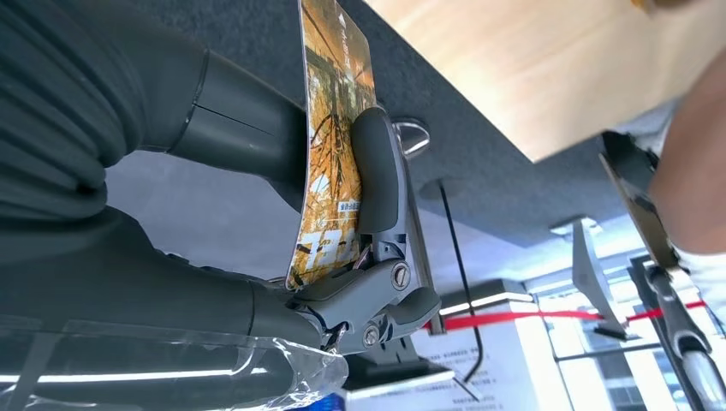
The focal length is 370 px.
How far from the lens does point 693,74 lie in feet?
1.426

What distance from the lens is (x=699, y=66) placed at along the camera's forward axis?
426 mm

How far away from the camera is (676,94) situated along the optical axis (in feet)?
1.527

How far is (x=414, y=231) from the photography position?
5.170 ft
